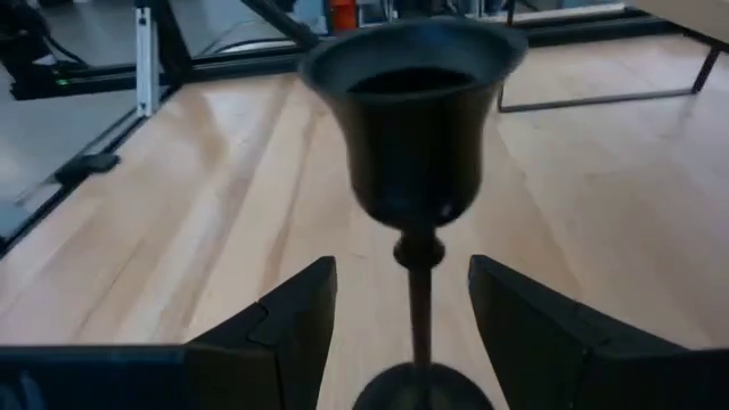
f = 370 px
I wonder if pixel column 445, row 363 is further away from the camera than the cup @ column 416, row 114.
yes

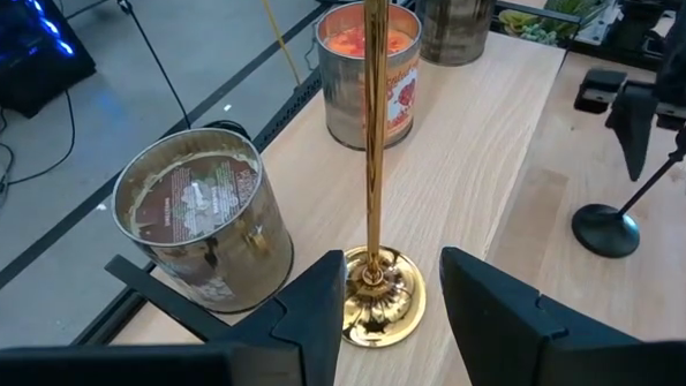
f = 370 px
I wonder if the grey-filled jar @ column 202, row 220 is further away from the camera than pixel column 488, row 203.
no

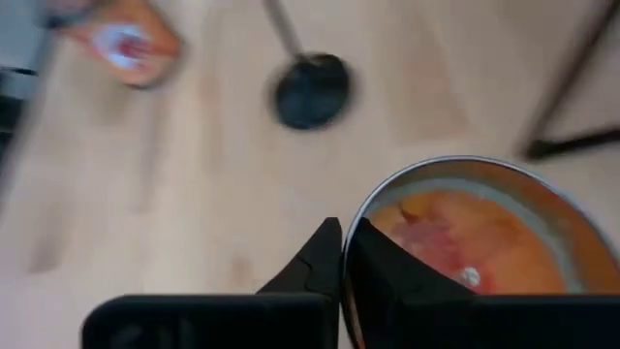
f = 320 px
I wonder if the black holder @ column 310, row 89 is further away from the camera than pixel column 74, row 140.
no

